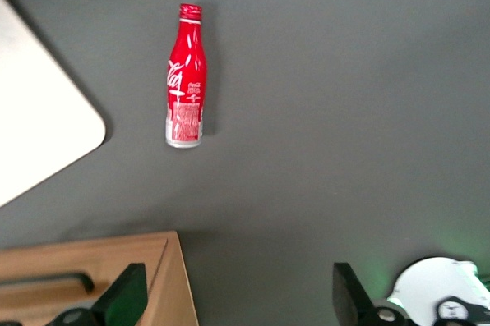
required lateral move for the bottle at pixel (187, 63): left
